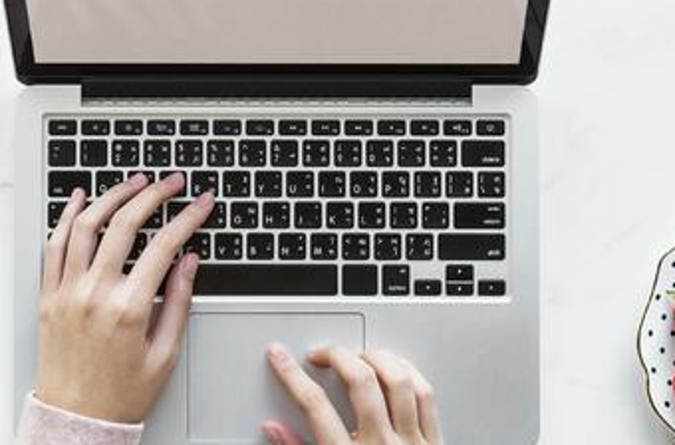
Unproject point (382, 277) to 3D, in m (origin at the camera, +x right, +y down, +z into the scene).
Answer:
(0.03, 0.04, 0.91)

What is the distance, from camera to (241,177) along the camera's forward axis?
90 centimetres

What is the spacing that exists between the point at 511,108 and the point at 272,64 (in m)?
0.18

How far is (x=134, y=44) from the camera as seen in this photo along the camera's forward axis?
86cm

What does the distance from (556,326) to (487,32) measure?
9.4 inches

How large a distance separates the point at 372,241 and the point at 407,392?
112 mm

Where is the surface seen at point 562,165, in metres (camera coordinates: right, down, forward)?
(0.17, -0.04, 0.96)

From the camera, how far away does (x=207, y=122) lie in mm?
897

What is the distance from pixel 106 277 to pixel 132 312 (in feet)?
0.11

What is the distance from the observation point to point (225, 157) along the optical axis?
2.95 ft

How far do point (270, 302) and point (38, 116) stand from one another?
0.22 meters

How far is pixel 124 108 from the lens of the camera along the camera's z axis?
2.92 ft

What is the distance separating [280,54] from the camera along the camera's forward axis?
34.3 inches

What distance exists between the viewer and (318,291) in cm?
91

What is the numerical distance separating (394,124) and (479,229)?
100mm

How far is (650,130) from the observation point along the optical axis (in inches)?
37.9

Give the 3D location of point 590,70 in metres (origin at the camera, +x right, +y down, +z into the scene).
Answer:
(0.20, -0.12, 0.96)

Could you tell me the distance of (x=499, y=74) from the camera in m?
0.90
